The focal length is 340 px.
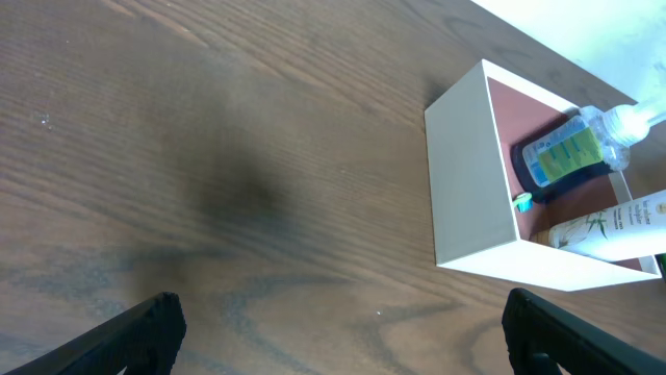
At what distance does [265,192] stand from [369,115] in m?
0.15

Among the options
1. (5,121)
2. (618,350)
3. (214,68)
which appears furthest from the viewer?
(214,68)

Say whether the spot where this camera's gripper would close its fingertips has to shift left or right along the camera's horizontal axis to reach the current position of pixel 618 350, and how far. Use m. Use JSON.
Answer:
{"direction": "right", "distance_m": 0.052}

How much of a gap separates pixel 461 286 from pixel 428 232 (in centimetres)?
6.0

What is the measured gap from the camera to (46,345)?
185 millimetres

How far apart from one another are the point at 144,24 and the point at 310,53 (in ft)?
0.52

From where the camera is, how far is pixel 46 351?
18.4 cm

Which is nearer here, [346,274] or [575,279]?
[346,274]

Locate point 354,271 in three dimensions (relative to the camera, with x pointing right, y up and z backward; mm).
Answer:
(16, -70, -283)

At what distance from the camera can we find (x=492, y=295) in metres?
0.34

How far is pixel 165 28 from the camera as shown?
0.977ft

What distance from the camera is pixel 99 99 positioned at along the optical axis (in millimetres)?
248

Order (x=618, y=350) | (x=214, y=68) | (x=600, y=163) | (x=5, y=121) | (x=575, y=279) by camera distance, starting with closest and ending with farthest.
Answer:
(x=618, y=350) < (x=5, y=121) < (x=214, y=68) < (x=575, y=279) < (x=600, y=163)

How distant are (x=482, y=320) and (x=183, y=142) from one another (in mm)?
311

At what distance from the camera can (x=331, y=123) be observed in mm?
336

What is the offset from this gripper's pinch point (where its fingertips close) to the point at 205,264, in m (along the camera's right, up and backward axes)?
(-0.090, -0.020, -0.140)

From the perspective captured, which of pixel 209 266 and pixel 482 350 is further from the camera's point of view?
pixel 482 350

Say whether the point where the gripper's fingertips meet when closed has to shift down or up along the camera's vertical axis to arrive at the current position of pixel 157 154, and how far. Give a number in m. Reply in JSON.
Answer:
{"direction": "up", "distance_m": 0.058}

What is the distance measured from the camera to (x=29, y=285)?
0.19 meters

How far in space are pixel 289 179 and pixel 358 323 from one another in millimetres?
130

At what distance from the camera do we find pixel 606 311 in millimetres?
407

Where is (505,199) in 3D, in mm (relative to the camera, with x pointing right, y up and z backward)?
(132, -9, -263)

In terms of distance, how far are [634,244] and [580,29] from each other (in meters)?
0.49

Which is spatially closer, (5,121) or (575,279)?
(5,121)

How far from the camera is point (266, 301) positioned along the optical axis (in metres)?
0.24

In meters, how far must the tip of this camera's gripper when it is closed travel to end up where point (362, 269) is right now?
0.20

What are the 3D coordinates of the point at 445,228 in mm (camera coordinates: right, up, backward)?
(104, -39, -320)
